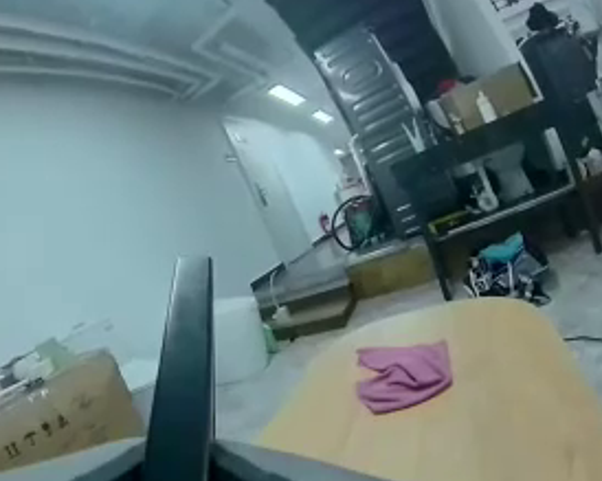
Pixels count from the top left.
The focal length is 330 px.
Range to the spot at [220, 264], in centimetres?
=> 290 centimetres.
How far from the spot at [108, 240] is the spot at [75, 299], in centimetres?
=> 50 centimetres.
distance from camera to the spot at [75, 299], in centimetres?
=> 151 centimetres.
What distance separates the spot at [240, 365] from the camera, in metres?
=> 1.90 metres.
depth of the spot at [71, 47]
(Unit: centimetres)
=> 180 centimetres.
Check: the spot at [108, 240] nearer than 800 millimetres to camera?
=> No.
